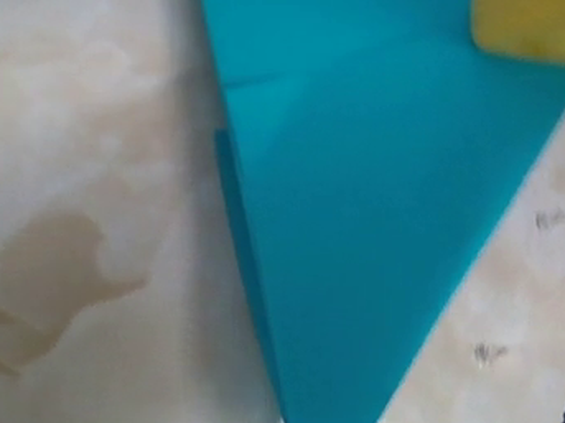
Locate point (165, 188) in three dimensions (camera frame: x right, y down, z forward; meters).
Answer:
(-0.029, -0.006, 0.161)

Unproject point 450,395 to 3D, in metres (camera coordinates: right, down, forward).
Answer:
(0.047, 0.052, 0.187)

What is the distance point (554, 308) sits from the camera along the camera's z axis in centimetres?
21.2

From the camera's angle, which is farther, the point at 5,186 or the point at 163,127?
the point at 163,127

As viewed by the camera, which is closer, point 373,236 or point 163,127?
point 373,236

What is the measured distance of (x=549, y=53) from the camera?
124 mm

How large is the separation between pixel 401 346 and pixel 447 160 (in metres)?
0.04

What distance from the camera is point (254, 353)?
0.16 metres

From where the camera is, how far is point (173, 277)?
0.516ft

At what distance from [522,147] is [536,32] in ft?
0.09

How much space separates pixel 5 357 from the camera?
0.14 metres

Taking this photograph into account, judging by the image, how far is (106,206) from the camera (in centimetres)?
15.3

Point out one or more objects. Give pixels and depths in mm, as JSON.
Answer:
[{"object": "paper", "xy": [386, 165], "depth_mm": 145}, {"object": "darker stain", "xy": [40, 280], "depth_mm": 143}]

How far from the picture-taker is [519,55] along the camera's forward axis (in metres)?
0.13

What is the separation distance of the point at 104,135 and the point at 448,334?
112mm

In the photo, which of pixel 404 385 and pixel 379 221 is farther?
pixel 404 385

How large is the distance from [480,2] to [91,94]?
9.3 cm

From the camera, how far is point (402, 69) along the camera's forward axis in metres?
0.15
